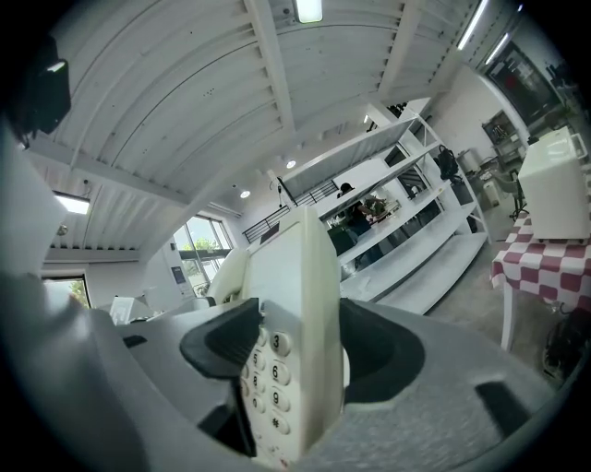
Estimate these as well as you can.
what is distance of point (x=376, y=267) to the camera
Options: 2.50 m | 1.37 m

1.37 m

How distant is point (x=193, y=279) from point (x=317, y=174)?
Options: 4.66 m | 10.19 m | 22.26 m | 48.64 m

4.66 m

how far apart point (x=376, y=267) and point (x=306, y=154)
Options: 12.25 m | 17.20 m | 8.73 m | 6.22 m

6.22 m

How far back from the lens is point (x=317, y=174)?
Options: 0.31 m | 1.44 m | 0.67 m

1.44 m

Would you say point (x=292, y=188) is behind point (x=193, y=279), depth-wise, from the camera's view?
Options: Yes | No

No

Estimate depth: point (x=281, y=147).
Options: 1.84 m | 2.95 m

1.84 m

